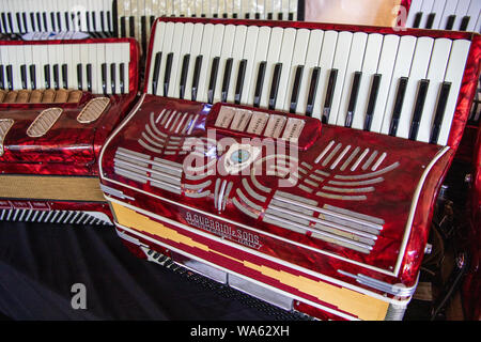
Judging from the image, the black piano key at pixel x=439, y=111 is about 3.1 inches long.
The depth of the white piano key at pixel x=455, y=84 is 24.5 inches.
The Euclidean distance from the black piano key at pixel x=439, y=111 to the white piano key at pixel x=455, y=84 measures 1.5 inches.
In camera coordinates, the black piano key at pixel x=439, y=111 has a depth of 24.7 inches.
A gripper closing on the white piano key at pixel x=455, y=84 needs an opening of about 0.8 inches.
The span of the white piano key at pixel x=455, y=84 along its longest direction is 5.3 inches.
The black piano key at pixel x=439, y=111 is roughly 0.4 inches across.
